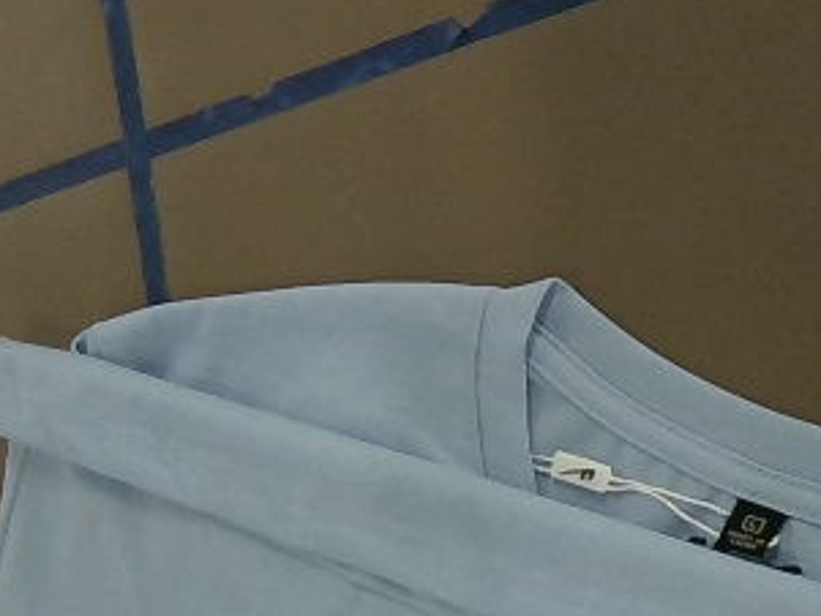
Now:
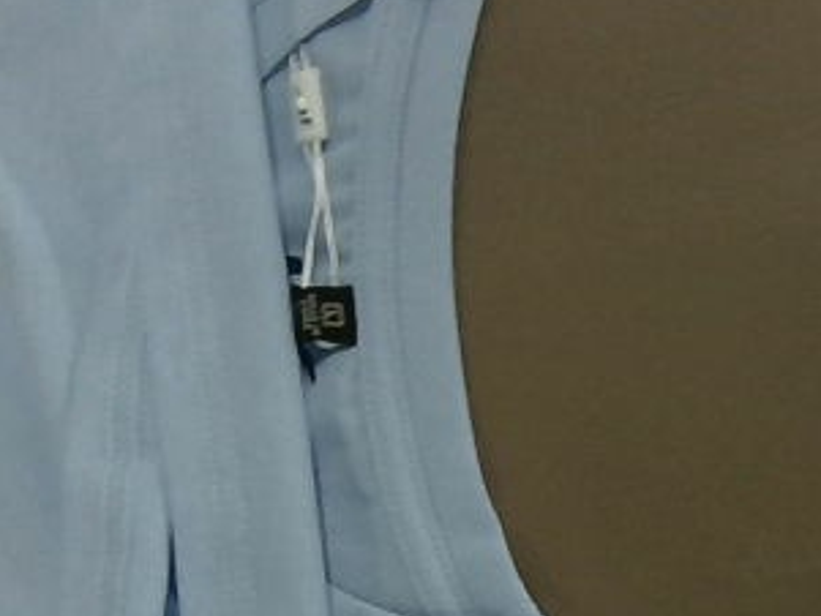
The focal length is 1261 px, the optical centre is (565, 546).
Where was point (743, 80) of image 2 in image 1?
out of view
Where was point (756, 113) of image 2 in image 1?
out of view
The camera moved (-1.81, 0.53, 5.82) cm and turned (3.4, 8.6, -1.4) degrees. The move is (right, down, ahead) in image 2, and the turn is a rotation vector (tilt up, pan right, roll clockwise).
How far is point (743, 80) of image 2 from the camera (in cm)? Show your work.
In image 1: out of view, so can't triangulate
Depth by eye: about 28.6 cm
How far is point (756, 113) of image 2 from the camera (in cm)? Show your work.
In image 1: out of view, so can't triangulate
Depth by eye: about 28.4 cm
